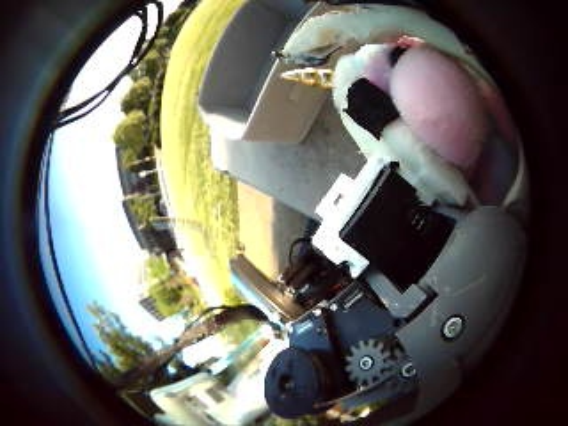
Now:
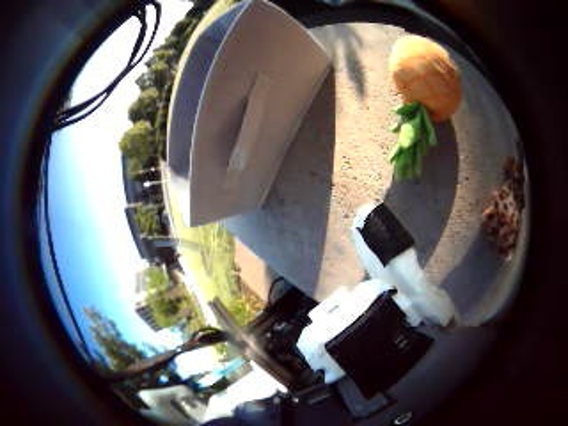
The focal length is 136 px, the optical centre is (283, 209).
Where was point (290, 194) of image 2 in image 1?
[335, 122]
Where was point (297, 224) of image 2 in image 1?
[342, 150]
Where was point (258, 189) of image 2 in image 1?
[306, 115]
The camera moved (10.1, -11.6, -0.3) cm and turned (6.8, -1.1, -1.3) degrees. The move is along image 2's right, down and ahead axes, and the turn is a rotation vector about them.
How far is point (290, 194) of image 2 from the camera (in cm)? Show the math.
In image 1: (335, 122)
Lens distortion: too large to triangulate
Depth by eye ≈ 25.5 cm
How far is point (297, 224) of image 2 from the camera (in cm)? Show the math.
In image 1: (342, 150)
Lens distortion: too large to triangulate
Depth by eye ≈ 26.4 cm
